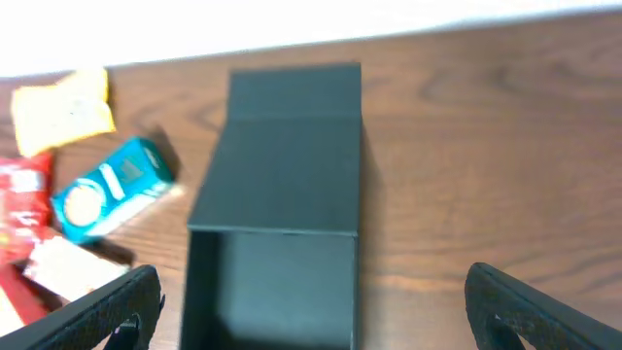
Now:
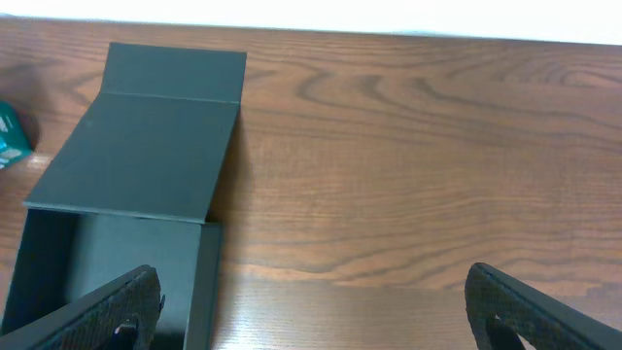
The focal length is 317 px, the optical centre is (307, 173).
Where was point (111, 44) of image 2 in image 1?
[230, 72]
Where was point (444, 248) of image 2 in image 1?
[616, 249]
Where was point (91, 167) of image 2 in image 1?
[236, 189]
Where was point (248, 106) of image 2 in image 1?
[369, 115]
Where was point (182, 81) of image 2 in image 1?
[300, 98]
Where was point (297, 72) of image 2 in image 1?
[416, 75]
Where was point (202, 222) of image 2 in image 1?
[355, 234]
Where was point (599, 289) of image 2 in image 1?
out of view
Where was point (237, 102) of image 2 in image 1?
[359, 113]
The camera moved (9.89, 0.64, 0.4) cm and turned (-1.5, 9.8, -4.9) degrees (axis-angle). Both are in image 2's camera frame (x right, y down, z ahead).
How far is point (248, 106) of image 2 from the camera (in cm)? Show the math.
In image 1: (369, 115)
Lens distortion: small
Without the rotation = (369, 115) rotated by (1.5, -9.8, 4.9) degrees = (319, 111)
Shift in x = 319 − 248 = 71 px
Pixels from centre = 319 − 307 = 12 px
Depth = (focal length × move right − pixels from centre × move ahead) ÷ shift = (317 × 9.89 − 12 × 0.4) ÷ 71 = (3135.13 − 4.8) ÷ 71 = 3130.33 ÷ 71 = 44.1 cm
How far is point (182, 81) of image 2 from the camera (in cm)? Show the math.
In image 1: (300, 98)
Lens distortion: small
Without the rotation = (300, 98) rotated by (1.5, -9.8, 4.9) degrees = (252, 85)
Shift in x = 252 − 182 = 70 px
Pixels from centre = 252 − 307 = -55 px
Depth = (focal length × move right − pixels from centre × move ahead) ÷ shift = (317 × 9.89 − (-55) × 0.4) ÷ 70 = (3135.13 − (-22)) ÷ 70 = 3157.13 ÷ 70 = 45.1 cm
